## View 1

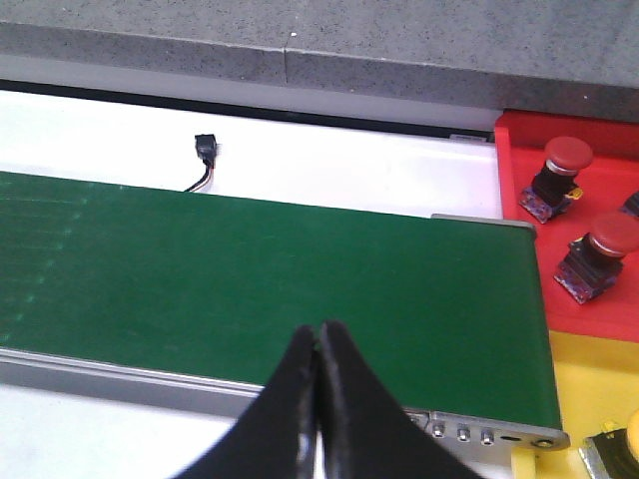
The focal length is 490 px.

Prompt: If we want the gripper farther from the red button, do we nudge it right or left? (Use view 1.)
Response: left

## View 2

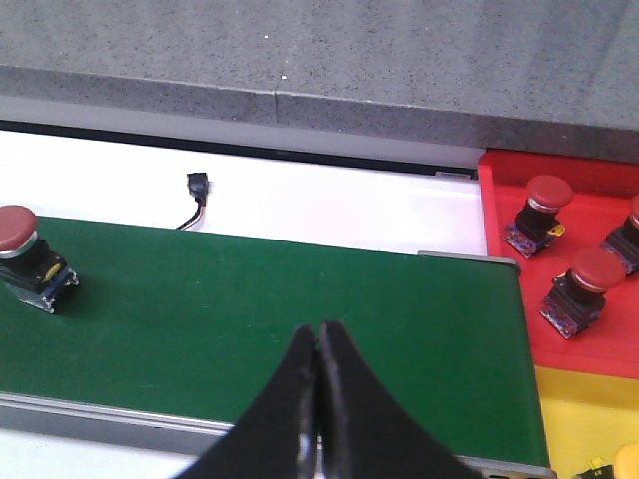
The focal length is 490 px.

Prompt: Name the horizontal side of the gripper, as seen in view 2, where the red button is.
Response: left

